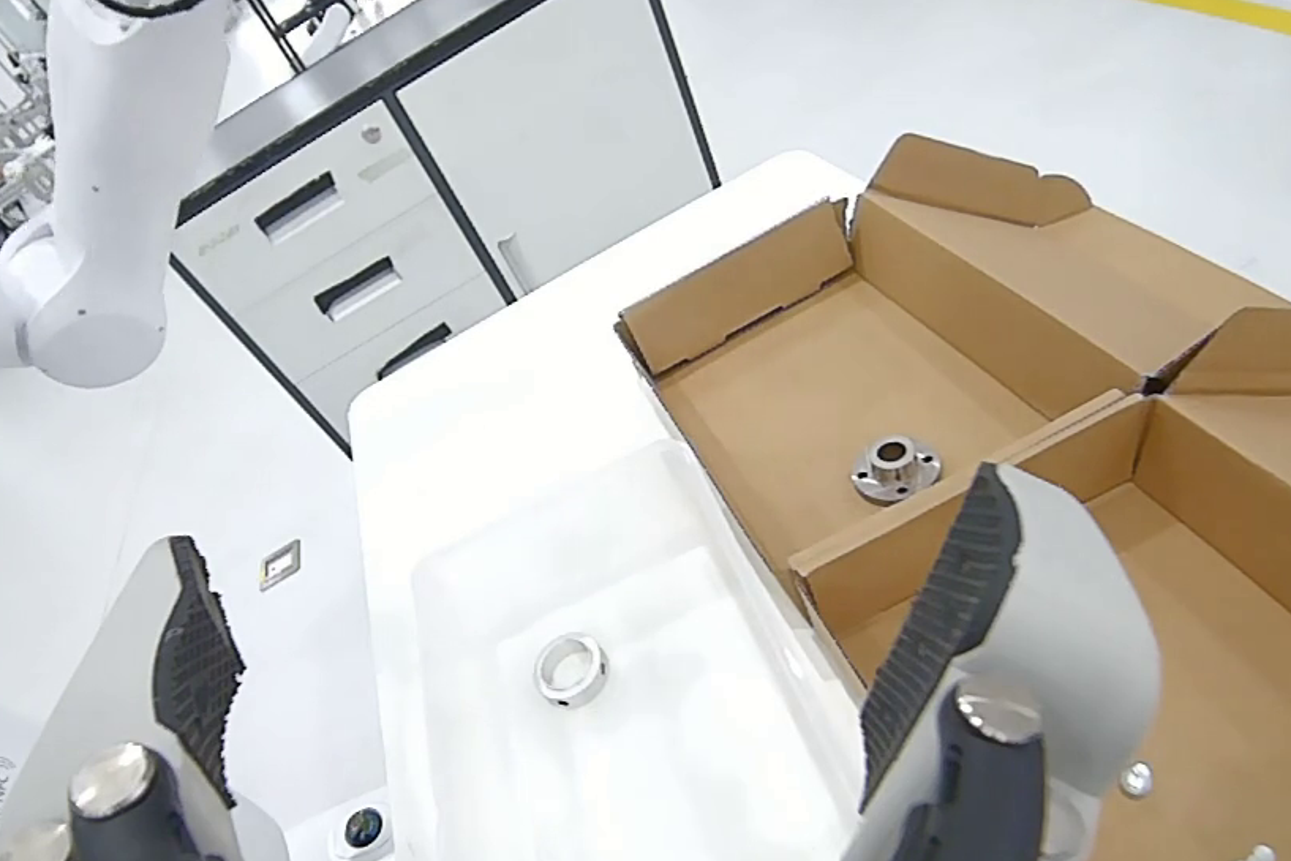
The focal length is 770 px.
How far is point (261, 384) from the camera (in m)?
2.546
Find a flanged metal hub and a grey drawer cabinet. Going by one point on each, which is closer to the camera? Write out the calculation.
Flanged metal hub: at (890, 466), depth ~ 48.9 cm
Grey drawer cabinet: at (446, 209), depth ~ 106.6 cm
Depths: 48.9 < 106.6
Closer: flanged metal hub
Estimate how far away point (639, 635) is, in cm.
50.8
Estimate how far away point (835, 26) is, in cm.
258.6
